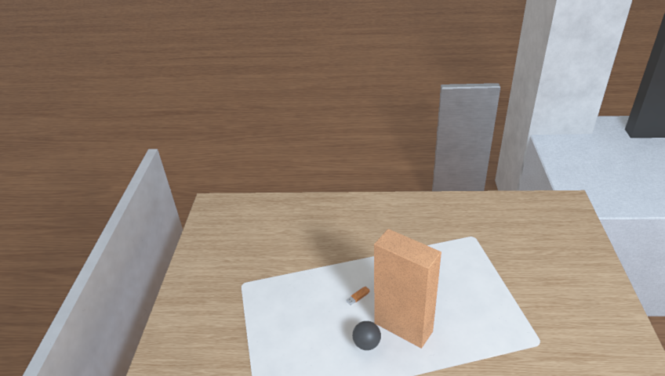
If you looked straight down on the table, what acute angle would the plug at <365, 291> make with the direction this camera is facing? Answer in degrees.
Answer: 53°
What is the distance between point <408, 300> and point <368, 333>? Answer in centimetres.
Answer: 8.7 centimetres
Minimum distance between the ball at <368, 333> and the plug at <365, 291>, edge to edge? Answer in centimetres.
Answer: 6.1 centimetres
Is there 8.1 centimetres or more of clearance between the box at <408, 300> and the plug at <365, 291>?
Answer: no
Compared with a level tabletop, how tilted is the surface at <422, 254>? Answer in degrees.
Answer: 0°
